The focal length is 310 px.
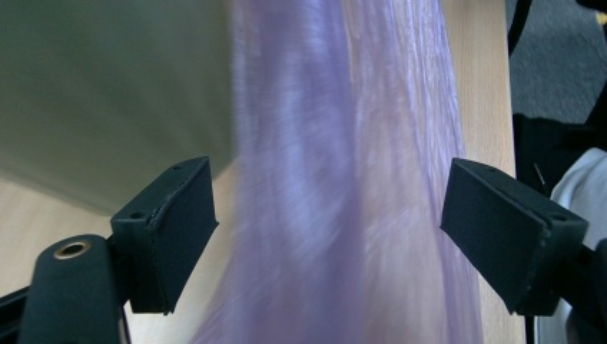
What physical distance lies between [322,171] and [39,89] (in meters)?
0.15

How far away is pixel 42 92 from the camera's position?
119 millimetres

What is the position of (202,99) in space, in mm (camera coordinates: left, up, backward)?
(59, 42, -180)

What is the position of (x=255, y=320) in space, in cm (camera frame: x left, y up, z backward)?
(2.6, -8.1, -16.9)

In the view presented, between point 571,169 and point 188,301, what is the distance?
0.32m

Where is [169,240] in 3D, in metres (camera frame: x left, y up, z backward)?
(0.032, -0.016, -0.074)

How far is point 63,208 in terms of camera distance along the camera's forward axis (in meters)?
0.22

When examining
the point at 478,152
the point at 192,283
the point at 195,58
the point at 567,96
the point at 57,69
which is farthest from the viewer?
the point at 567,96

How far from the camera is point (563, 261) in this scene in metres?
0.07

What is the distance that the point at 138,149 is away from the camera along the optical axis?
17.1 centimetres

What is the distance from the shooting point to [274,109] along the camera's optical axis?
0.24 m

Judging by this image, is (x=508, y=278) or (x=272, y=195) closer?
(x=508, y=278)

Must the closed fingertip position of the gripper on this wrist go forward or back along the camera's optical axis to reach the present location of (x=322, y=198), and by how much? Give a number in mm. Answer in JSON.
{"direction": "forward", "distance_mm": 88}

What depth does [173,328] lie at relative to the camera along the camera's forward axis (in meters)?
0.17

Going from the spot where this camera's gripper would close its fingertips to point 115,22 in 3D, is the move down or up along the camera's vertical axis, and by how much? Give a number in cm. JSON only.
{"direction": "up", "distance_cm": 5.9}

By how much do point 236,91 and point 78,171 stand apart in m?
0.12

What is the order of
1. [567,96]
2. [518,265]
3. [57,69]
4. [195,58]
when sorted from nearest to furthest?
[518,265], [57,69], [195,58], [567,96]

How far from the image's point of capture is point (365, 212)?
19.2 cm

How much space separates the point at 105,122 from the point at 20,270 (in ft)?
0.44

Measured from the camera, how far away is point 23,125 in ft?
0.41

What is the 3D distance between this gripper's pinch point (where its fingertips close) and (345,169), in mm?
99

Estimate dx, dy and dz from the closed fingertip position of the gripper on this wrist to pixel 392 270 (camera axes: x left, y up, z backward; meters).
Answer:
(-0.040, -0.053, -0.063)

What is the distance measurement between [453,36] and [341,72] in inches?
3.80

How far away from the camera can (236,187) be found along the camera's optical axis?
8.29 inches

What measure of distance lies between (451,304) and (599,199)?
0.548 feet

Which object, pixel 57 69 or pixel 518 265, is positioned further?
pixel 57 69

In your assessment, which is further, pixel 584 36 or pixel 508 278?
pixel 584 36
